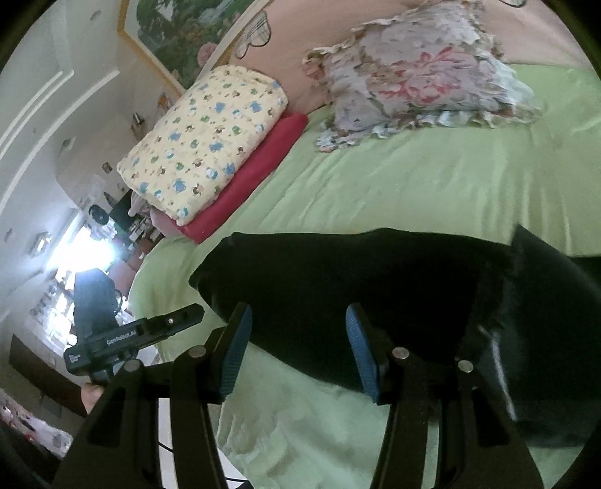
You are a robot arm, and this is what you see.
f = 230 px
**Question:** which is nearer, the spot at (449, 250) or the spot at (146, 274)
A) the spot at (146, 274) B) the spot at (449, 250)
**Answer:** B) the spot at (449, 250)

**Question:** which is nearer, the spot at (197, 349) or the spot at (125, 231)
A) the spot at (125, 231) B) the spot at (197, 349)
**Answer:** B) the spot at (197, 349)

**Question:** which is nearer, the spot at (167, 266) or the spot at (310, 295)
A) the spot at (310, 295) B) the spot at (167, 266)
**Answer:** A) the spot at (310, 295)

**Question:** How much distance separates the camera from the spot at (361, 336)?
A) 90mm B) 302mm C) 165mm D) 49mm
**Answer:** A) 90mm

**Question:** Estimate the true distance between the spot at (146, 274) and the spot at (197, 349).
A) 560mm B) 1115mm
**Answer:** A) 560mm

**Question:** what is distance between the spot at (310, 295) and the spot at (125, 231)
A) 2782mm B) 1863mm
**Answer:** A) 2782mm

